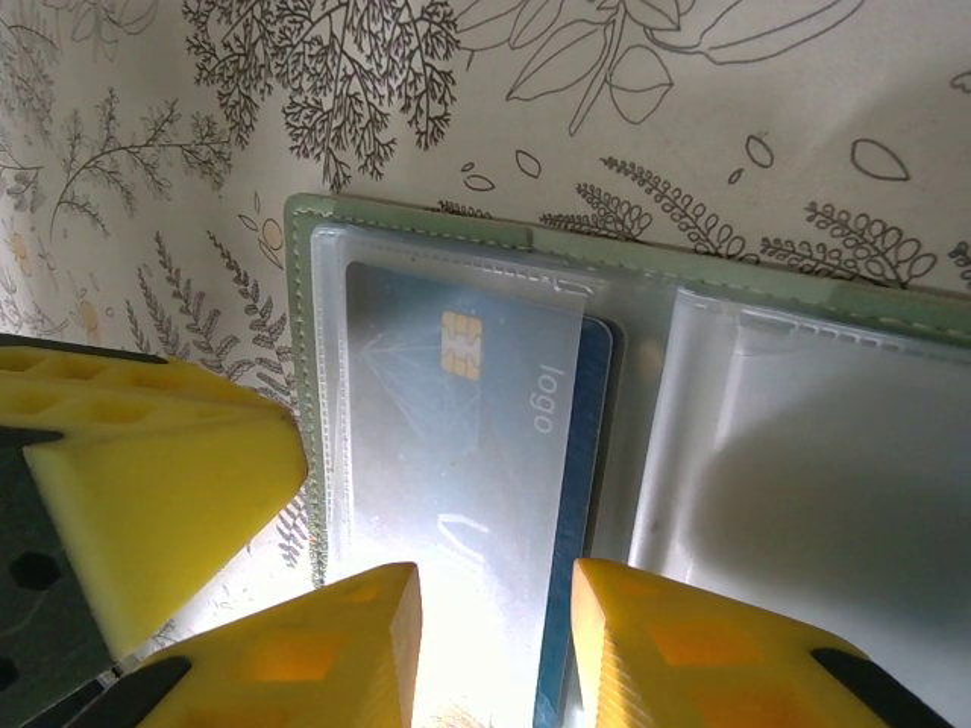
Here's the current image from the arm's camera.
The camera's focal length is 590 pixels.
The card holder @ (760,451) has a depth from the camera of 8.4 cm.
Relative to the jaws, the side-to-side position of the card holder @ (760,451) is 3.7 cm right.
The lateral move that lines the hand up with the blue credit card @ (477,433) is 0.3 cm left.
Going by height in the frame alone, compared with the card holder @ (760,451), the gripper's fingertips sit lower.
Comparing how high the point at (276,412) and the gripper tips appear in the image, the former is higher.
